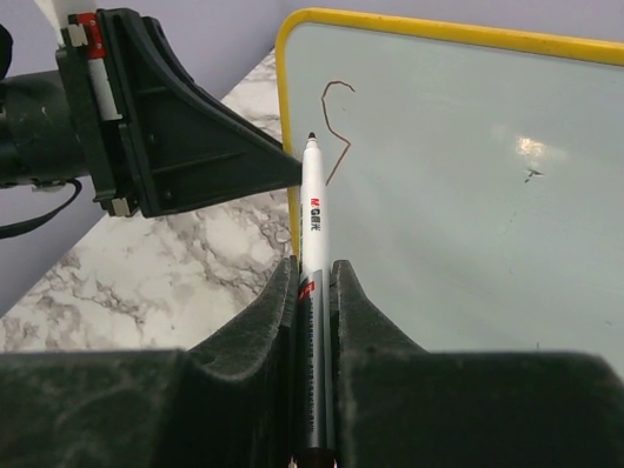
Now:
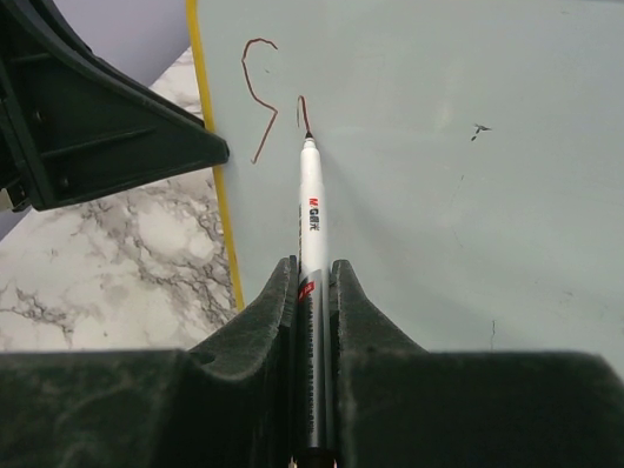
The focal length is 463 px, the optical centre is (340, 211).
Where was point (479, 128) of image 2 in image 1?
[532, 173]
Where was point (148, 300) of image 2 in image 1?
[212, 299]
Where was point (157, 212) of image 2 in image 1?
[222, 218]
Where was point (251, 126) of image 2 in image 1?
[325, 154]
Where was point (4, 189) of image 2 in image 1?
[124, 199]
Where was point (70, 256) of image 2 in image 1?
[143, 254]
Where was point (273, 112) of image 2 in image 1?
[347, 144]
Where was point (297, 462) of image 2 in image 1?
on the gripper
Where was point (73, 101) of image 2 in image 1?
[177, 128]
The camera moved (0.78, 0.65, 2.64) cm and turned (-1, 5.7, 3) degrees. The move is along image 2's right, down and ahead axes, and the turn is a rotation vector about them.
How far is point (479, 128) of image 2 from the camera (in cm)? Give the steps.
Match in image 1: (532, 173)
Lens distortion: small
Without the rotation = (532, 173) rotated by (1, -5.7, -3) degrees = (478, 158)
Shift in y = 158 - 128 = 30 px
Pixels from centre = 158 - 211 = -53 px
Depth = (focal length × move down - pixels from centre × move ahead) / shift = (463 × 0.65 - (-53) × 2.64) / 30 = (300.95 - (-139.92)) / 30 = 440.87 / 30 = 14.7 cm
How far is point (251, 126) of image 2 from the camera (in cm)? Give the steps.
Match in image 1: (325, 154)
Lens distortion: small
Without the rotation = (325, 154) rotated by (1, -5.7, -3) degrees = (275, 147)
Shift in x = 275 - 251 = 24 px
Pixels from centre = 275 - 340 = -65 px
Depth = (focal length × move right - pixels from centre × move ahead) / shift = (463 × 0.78 - (-65) × 2.64) / 24 = (361.14 - (-171.6)) / 24 = 532.74 / 24 = 22.2 cm
